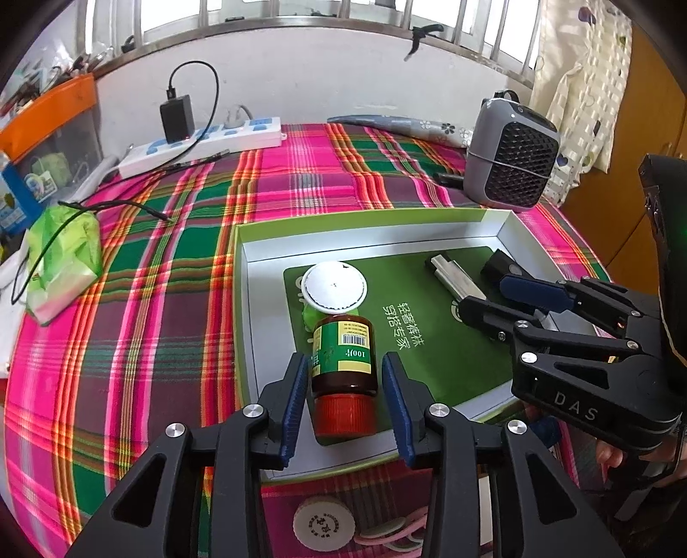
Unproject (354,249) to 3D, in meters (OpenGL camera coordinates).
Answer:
(0.009, 0.032, -0.195)

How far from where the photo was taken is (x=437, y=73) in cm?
42.7

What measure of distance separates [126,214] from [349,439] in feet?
1.00

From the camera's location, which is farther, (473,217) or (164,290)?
(473,217)

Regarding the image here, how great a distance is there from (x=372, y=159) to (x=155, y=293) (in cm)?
28.8

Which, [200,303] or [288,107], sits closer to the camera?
[200,303]

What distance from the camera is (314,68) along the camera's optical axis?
38.3 centimetres

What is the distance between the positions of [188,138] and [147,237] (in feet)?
0.63

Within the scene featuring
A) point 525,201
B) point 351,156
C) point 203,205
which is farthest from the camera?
point 351,156

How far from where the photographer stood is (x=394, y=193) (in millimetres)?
255

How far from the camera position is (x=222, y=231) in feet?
0.66

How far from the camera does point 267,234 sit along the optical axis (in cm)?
16.6

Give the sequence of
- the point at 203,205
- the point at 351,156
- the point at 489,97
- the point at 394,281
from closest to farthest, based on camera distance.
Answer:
1. the point at 394,281
2. the point at 203,205
3. the point at 351,156
4. the point at 489,97

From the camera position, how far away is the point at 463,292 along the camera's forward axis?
171mm

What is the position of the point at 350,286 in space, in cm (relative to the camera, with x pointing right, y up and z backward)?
(0.4, 0.3, -13.6)

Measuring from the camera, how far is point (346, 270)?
0.14 metres

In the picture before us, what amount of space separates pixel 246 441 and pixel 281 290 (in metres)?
0.12

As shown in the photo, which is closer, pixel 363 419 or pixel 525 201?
pixel 363 419

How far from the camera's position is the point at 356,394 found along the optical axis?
0.353 feet

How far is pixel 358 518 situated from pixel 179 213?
276 millimetres

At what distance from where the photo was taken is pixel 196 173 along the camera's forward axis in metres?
0.26

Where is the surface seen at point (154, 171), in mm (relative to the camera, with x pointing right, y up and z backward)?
(-261, 168, -271)

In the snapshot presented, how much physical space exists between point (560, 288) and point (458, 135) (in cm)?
34.8
